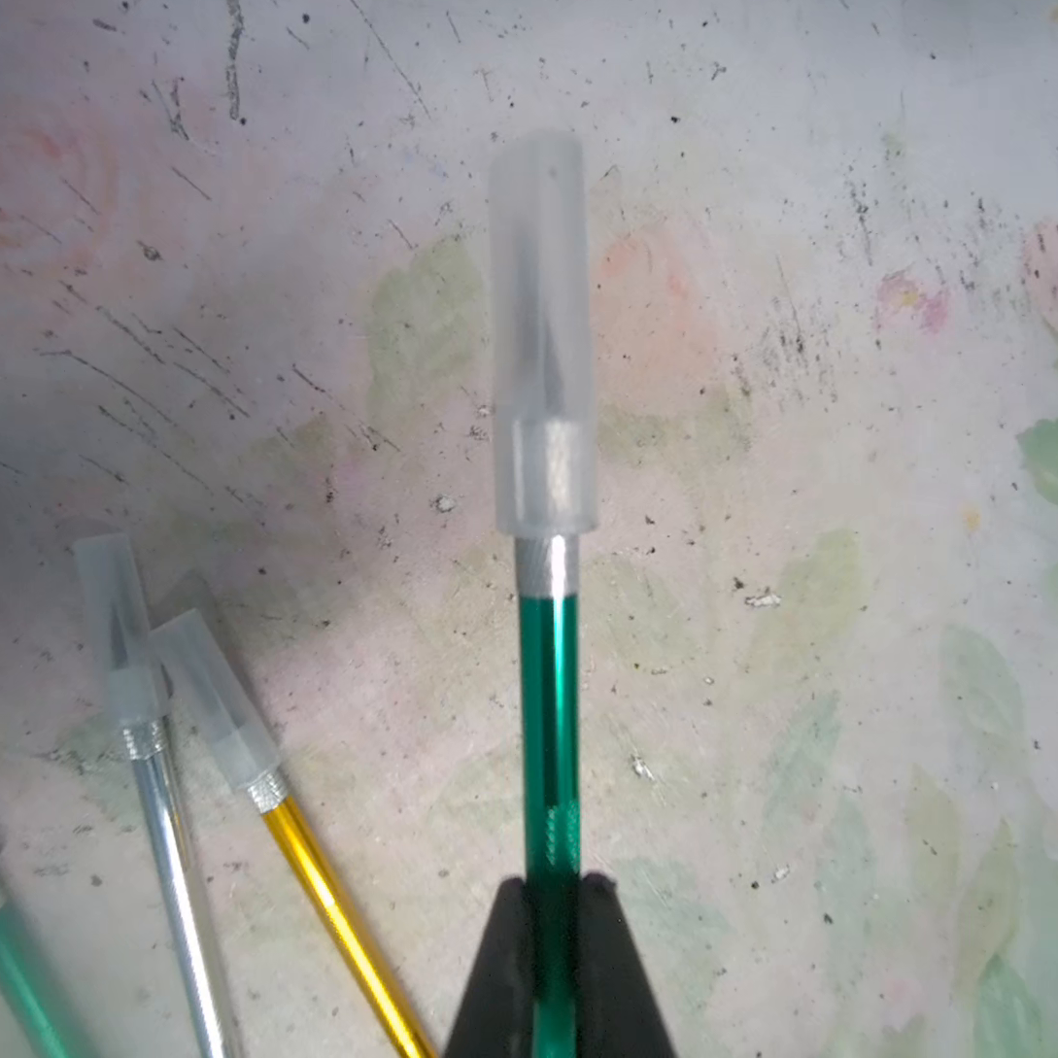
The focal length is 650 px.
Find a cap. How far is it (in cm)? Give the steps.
Location: (240, 739)
Edge pixels: (172, 621), (260, 778)
Apparent size = √((260 − 172)² + (778 − 621)²) = 180 px
Physical size ≈ 3.9 cm
Depth = focal length × physical size ÷ apparent size = 650 × 3.9 ÷ 180 = 14.1 cm
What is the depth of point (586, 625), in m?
0.18
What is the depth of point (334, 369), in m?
0.16
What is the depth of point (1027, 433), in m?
0.22
